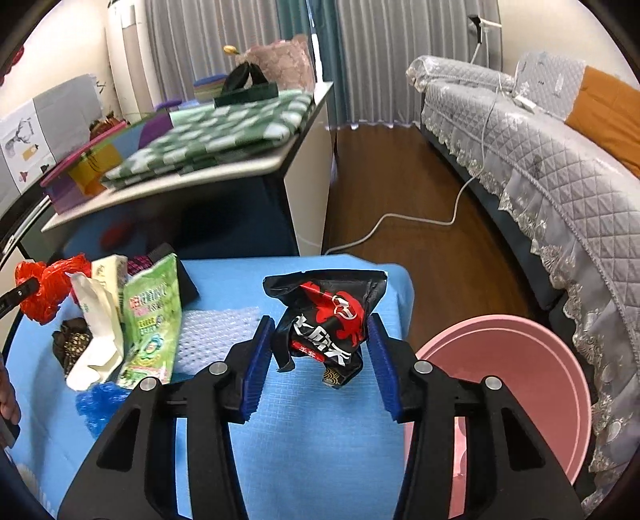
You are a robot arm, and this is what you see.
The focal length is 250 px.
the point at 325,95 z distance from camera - 57.8 cm
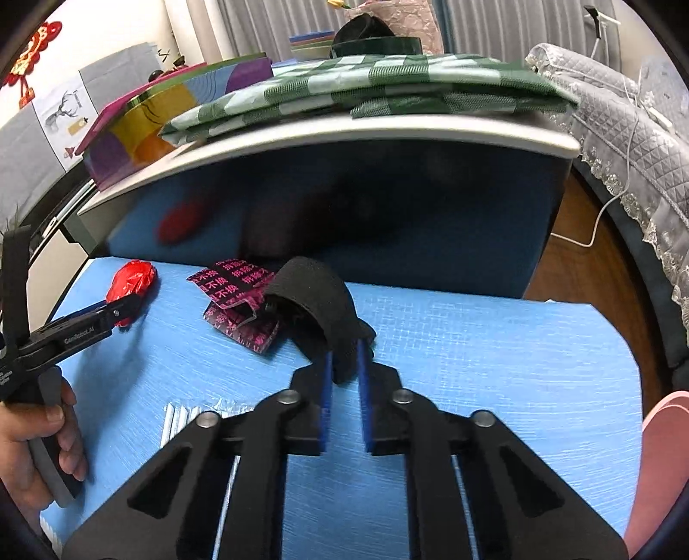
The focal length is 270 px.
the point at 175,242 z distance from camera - 20.7 cm
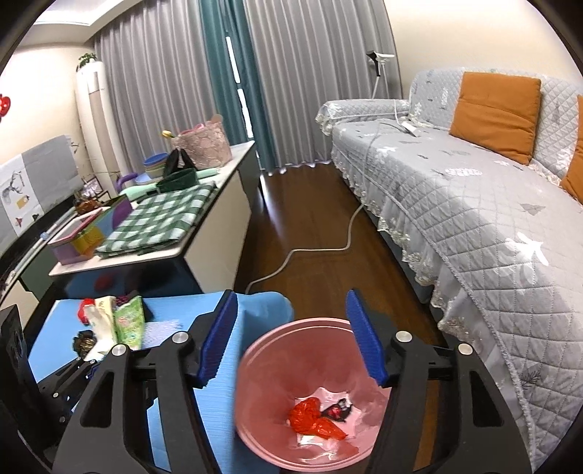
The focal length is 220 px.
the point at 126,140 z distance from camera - 173.2 cm
